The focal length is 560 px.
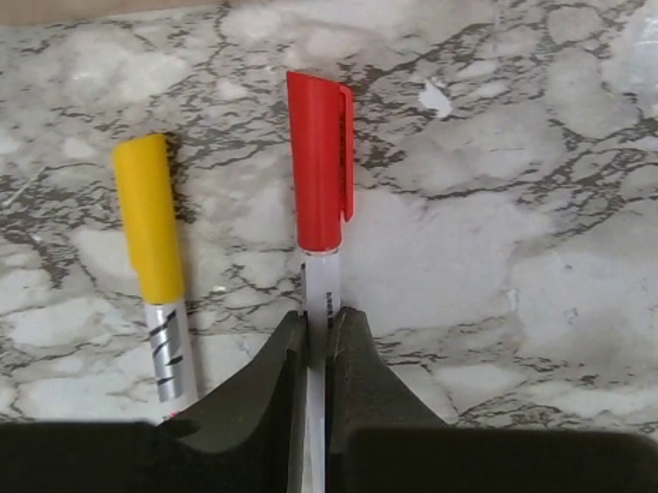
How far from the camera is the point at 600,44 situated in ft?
0.415

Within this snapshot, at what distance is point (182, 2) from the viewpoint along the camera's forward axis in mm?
123

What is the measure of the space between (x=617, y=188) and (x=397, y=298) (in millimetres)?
63

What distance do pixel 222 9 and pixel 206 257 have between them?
0.061 metres

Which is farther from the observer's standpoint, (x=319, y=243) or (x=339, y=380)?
(x=319, y=243)

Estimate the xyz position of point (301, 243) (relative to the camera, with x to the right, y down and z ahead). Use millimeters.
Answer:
(-7, -1, 140)

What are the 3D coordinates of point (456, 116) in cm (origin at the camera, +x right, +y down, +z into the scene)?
(3.1, -3.1, 13.3)

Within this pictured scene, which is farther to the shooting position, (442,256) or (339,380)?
(442,256)

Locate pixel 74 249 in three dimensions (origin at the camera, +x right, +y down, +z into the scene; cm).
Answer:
(-6.7, 0.1, 14.9)

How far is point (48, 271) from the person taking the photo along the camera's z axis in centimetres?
15.1

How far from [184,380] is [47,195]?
60 millimetres

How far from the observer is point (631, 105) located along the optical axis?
0.130 metres

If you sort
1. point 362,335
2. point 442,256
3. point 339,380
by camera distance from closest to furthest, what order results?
point 339,380 < point 362,335 < point 442,256

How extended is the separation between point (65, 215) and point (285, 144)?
0.061 meters

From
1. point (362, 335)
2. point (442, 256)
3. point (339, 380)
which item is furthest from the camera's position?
point (442, 256)

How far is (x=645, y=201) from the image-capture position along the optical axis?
13.8 cm

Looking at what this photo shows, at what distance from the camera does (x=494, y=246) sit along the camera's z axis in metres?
0.143

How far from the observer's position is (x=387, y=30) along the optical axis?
0.128 meters

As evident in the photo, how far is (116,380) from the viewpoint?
161mm

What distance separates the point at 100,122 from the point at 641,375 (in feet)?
0.527

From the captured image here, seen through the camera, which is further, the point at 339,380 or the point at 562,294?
the point at 562,294

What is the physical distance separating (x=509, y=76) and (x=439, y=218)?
0.124ft

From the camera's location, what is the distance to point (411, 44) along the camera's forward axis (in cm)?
12.9
